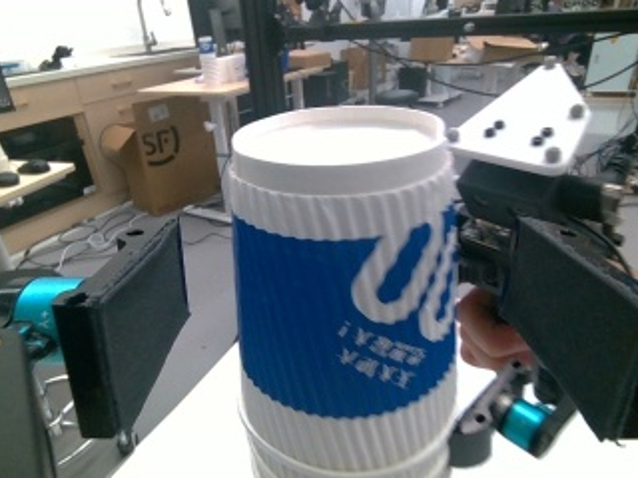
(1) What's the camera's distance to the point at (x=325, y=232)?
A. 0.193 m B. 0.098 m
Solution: B. 0.098 m
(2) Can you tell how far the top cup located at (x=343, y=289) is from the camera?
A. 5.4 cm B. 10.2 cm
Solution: B. 10.2 cm
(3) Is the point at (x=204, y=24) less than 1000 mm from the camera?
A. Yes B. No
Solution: B. No
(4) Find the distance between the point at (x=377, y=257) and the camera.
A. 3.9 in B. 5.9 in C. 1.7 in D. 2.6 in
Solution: A. 3.9 in
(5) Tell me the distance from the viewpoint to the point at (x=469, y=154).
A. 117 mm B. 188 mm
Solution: B. 188 mm
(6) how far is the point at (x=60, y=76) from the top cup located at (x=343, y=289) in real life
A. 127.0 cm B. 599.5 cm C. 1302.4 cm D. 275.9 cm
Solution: D. 275.9 cm
